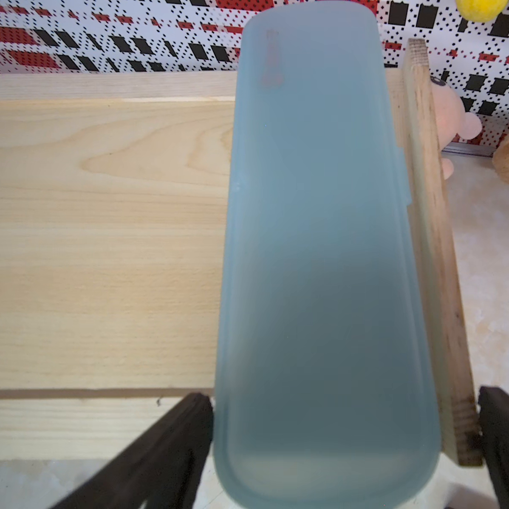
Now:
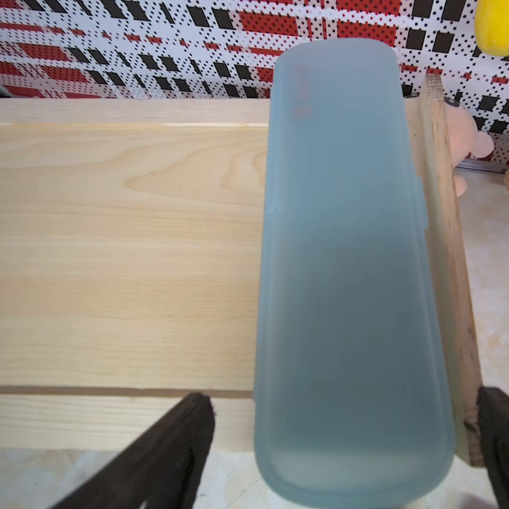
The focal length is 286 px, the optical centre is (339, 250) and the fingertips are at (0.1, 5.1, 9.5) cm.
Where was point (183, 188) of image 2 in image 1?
[144, 168]
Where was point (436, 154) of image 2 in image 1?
[420, 123]
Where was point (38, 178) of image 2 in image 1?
out of view
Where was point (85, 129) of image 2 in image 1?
[36, 107]
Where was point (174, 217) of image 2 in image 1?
[134, 200]
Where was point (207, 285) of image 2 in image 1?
[169, 274]
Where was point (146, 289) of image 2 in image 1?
[101, 280]
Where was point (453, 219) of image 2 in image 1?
[439, 194]
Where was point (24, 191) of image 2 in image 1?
out of view
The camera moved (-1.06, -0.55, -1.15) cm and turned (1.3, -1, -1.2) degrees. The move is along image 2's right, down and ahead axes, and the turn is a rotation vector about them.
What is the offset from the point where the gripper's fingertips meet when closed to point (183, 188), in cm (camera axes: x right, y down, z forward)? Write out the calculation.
In image 1: (144, 168)
Lens distortion: small
Corrected for the turn = (144, 168) rotated by (-1.3, 1, 1.2) degrees = (154, 172)
Shift in x = 154 − 183 = -29 px
Pixels from centre = 154 − 339 = -185 px
Depth = (focal length × move right − pixels from centre × move ahead) / shift = (286 × (-1.06) − (-185) × (-1.15)) / (-29) = (-303.16 − 212.75) / (-29) = -515.91 / (-29) = 17.8 cm
Right of the camera ≈ -9.8 cm
Down from the camera ≈ -3.7 cm
From the fingertips = (right, down, depth) − fingertips = (-9.8, -3.7, 17.8) − (0.1, 5.1, 9.5) = (-9.9, -8.8, 8.3) cm
Is that point where the fingertips would close? no
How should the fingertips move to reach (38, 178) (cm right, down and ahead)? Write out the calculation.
In image 1: out of view, so can't triangulate
Estimated depth ≈ 17.5 cm
Right of the camera ≈ -18.5 cm
Down from the camera ≈ -4.1 cm
From the fingertips = (right, down, depth) − fingertips = (-18.5, -4.1, 17.5) − (0.1, 5.1, 9.5) = (-18.6, -9.2, 8.0) cm
Is that point where the fingertips would close? no
